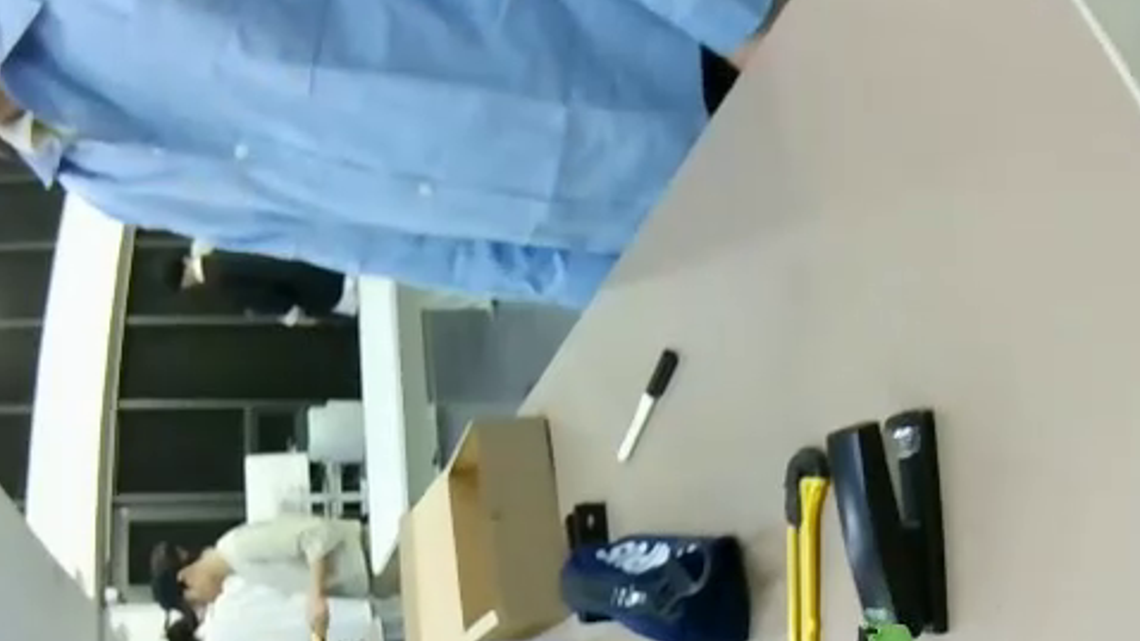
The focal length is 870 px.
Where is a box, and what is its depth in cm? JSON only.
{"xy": [466, 580], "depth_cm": 110.2}
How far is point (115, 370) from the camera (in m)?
5.544
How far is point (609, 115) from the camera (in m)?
0.719
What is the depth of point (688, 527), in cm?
69.7
